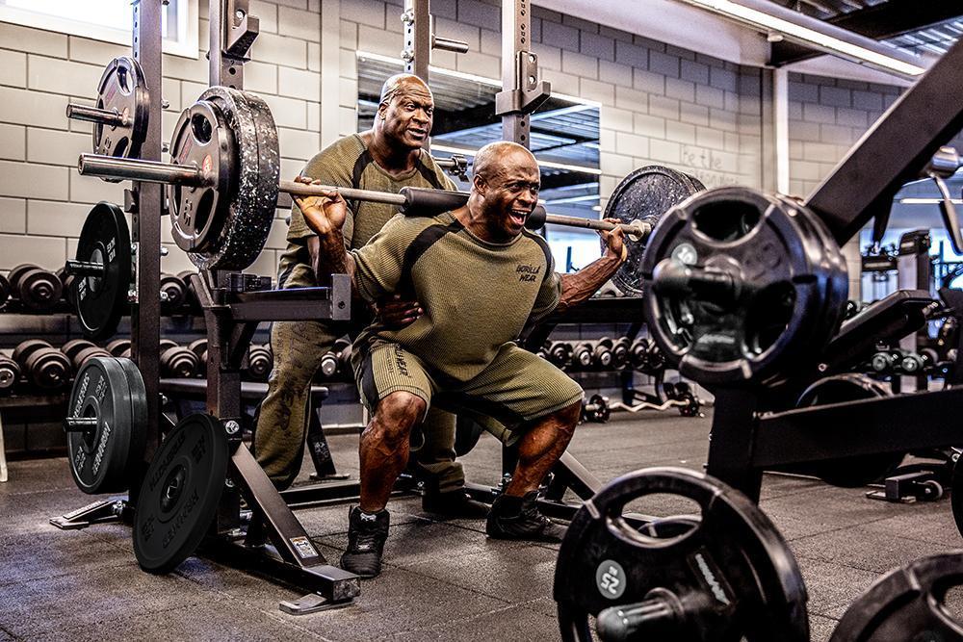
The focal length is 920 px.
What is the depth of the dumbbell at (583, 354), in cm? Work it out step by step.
Opposite edges: (583, 341), (583, 369)
True size ≈ 18.7 cm
Apparent size = 369 - 341 = 28 px
Depth = focal length · true size / apparent size = 920 · 18.7 / 28 = 614.4 cm
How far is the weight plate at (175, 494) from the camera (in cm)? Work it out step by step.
Opposite edges: (206, 413), (153, 573)
True size ≈ 41.6 cm
Apparent size = √((206 - 153)² + (573 - 413)²) = 169 px
Depth = focal length · true size / apparent size = 920 · 41.6 / 169 = 226.5 cm
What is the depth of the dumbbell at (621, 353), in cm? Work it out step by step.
Opposite edges: (622, 337), (619, 369)
True size ≈ 22.6 cm
Apparent size = √((622 - 619)² + (369 - 337)²) = 32 px
Depth = focal length · true size / apparent size = 920 · 22.6 / 32 = 649.8 cm
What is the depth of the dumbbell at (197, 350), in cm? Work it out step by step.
Opposite edges: (201, 338), (201, 365)
True size ≈ 13.9 cm
Apparent size = 365 - 338 = 27 px
Depth = focal length · true size / apparent size = 920 · 13.9 / 27 = 473.6 cm
